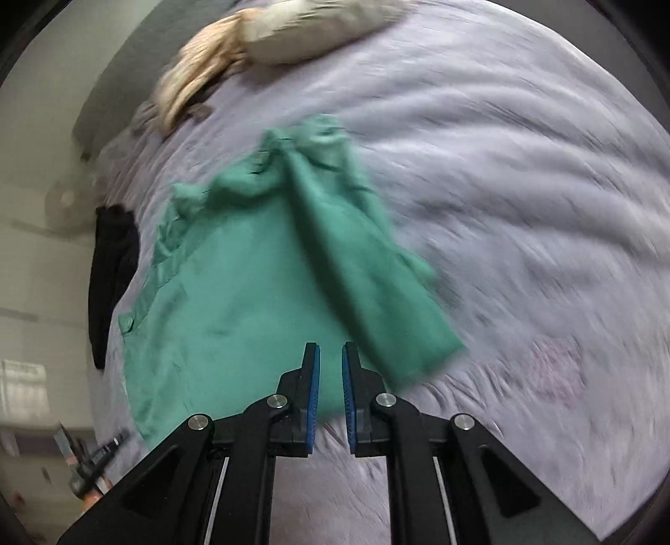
### From the camera's point of view, is the spot at (213, 171) or the spot at (254, 341) farther away?
the spot at (213, 171)

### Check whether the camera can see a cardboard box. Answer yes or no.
no

### Give the pixel coordinates of the bedspread.
(523, 167)

### Give a pixel on any garment, and its distance along the optical axis in meters.
(235, 302), 0.251 m

